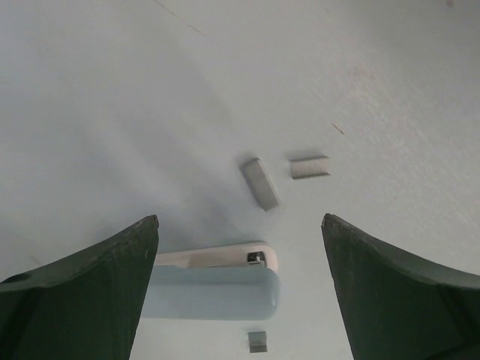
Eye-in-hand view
What side-to-side motion aligns the claw with the small bent staple at column 313, row 166, in centimeters? Format: JSON Count right as positive. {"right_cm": 5}
In gripper-forward terms, how far away is the small bent staple at column 313, row 166 from the tips, in centimeters? Format: JSON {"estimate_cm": 6}
